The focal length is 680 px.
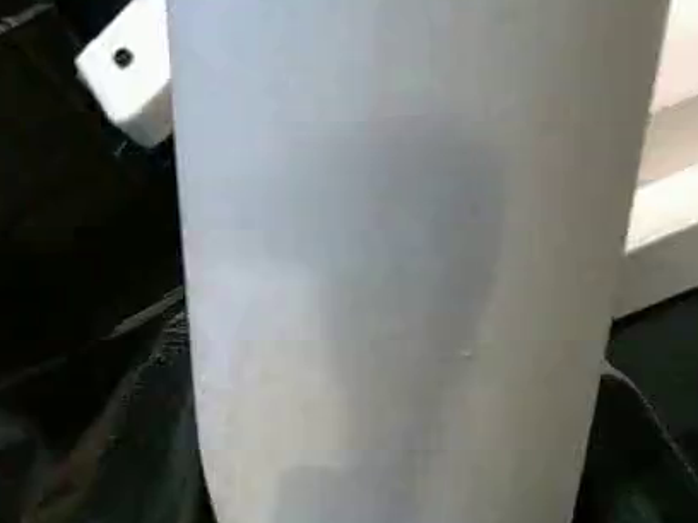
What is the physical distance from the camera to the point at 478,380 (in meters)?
0.059

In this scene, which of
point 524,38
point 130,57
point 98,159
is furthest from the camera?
point 98,159

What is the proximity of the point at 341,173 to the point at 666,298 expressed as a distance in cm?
19.8

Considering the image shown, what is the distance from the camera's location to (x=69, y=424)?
0.752 feet

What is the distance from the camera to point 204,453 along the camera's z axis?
71 millimetres

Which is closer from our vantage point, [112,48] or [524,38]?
[524,38]

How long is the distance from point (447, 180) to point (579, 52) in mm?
13

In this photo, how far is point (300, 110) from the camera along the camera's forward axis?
5.2 cm

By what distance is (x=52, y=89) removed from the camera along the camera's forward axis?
0.401 meters

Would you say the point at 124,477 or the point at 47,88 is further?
the point at 47,88

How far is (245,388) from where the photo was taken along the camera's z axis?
6.3 centimetres

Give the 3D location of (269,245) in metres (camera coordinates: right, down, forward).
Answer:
(-0.007, -0.001, 0.057)

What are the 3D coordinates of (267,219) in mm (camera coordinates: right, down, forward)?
(-7, -3, 56)

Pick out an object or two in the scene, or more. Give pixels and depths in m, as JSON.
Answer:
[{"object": "tube", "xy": [416, 269], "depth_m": 0.055}]

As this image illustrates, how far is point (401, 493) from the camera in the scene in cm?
6.2

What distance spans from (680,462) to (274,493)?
43 millimetres

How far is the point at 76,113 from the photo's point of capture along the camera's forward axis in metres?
0.378

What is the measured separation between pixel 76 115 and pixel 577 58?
0.373m
